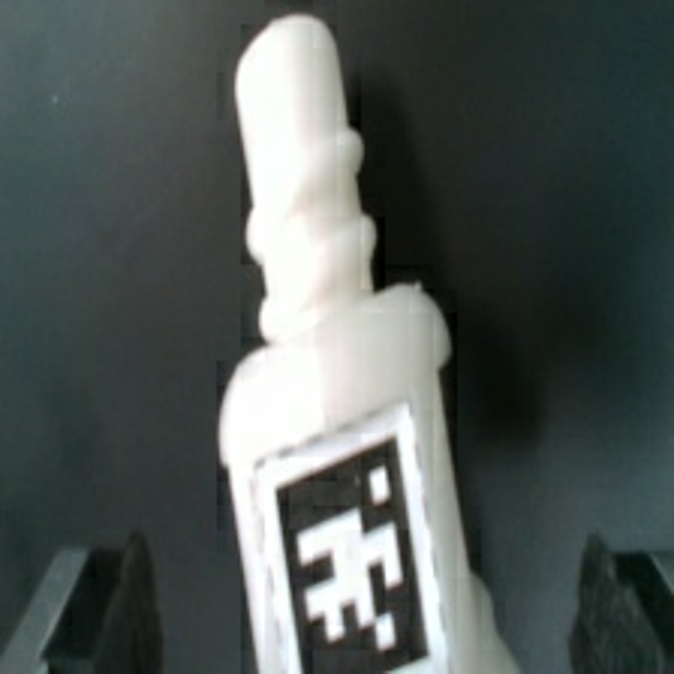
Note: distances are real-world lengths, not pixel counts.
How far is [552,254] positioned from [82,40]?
0.114 metres

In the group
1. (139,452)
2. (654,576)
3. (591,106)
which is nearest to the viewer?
(654,576)

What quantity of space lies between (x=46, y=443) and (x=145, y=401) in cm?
3.0

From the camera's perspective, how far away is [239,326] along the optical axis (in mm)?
118

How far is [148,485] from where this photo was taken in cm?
12.6

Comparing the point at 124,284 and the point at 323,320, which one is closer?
the point at 323,320

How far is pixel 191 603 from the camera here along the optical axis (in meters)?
0.128

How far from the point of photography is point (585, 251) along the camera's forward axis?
0.106 m

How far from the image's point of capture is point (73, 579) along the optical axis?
2.86 inches

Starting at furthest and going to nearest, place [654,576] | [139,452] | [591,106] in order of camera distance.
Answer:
[139,452] → [591,106] → [654,576]

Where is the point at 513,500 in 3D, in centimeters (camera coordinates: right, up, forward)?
(4.1, -2.3, 11.5)

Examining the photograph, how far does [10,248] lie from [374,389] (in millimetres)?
103

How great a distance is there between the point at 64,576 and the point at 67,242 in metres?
0.064

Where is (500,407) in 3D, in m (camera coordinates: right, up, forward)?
(0.038, -0.010, 0.112)

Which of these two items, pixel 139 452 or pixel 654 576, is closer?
pixel 654 576

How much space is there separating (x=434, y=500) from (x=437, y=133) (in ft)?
0.166

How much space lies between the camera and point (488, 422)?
113mm

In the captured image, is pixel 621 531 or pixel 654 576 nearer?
pixel 654 576

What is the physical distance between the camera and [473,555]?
117 millimetres

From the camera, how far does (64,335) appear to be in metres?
0.124

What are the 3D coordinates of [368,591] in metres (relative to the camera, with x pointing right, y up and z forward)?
(0.004, -0.024, 0.079)

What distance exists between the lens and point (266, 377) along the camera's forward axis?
80 millimetres

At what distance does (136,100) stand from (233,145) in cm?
2.4
